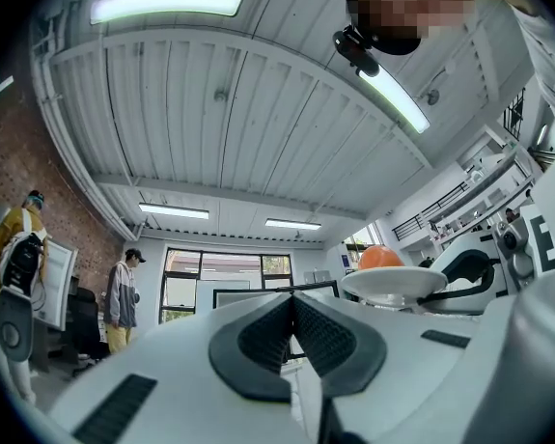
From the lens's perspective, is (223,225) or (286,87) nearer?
(286,87)

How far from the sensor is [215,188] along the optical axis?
7.414ft

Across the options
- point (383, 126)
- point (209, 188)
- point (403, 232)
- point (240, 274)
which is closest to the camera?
point (383, 126)

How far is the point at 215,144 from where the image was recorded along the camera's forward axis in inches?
65.52

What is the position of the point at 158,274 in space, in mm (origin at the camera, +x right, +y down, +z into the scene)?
(-2939, 1279, 2976)

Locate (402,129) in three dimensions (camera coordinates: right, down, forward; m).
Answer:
(1.574, -1.195, 1.288)

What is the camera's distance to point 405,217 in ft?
19.706

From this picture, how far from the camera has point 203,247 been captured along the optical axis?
3.771 meters

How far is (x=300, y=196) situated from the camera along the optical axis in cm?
270.2

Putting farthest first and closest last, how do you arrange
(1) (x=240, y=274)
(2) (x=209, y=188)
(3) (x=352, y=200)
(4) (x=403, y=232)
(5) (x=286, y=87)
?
(4) (x=403, y=232)
(1) (x=240, y=274)
(3) (x=352, y=200)
(2) (x=209, y=188)
(5) (x=286, y=87)

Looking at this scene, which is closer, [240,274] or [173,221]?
[173,221]

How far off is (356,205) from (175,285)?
4922 millimetres

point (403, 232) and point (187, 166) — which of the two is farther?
point (403, 232)

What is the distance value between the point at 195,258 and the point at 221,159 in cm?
295.5

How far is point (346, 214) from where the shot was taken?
3144 mm

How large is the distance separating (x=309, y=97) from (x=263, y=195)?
165.8cm

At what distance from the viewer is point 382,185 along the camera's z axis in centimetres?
256.3

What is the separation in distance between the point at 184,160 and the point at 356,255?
21.353ft

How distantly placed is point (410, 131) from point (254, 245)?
4.122 m

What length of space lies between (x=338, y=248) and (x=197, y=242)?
480.8 cm

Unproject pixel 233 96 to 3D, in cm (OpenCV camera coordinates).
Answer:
(-47.6, -128.2, 119.7)

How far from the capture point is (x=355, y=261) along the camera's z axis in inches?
215.33

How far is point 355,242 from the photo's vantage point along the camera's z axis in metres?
6.090
